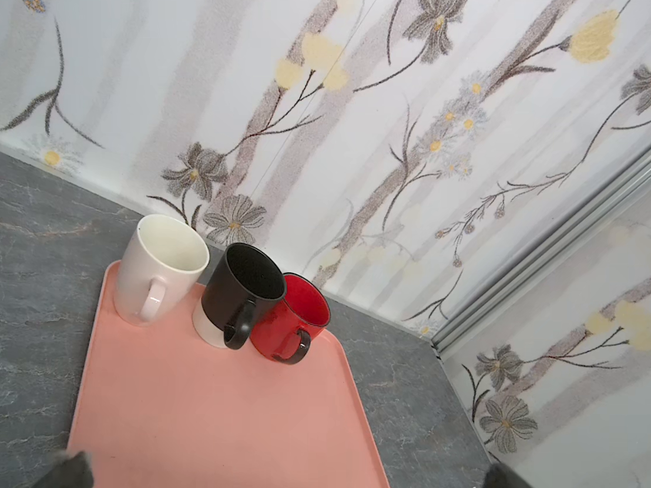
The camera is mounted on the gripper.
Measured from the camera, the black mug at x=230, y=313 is 45.4 cm away.
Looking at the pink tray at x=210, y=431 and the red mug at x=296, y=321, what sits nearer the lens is the pink tray.
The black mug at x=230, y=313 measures 7.5 cm across.
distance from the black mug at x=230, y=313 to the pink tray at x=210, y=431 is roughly 11.8 cm
